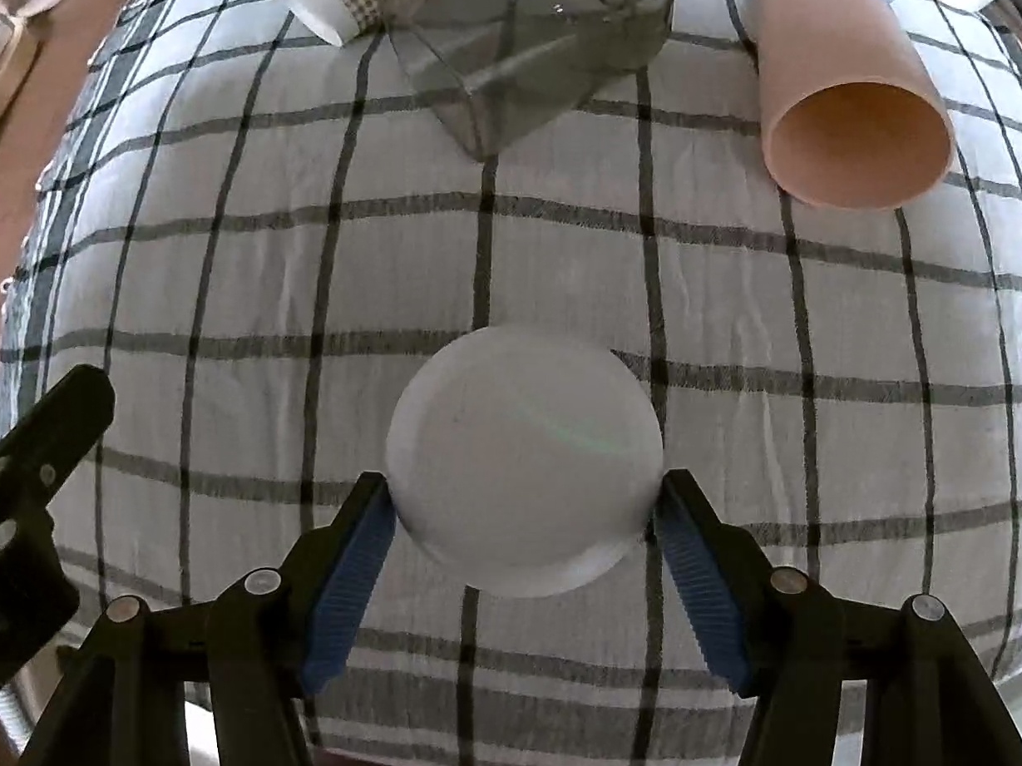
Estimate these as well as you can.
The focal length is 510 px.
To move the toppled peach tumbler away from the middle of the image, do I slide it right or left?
Right

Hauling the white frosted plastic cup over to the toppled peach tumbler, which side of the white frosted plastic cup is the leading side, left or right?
Right

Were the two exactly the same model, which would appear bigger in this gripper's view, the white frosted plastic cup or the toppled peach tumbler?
The white frosted plastic cup

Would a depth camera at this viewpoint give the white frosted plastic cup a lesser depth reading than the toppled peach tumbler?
Yes

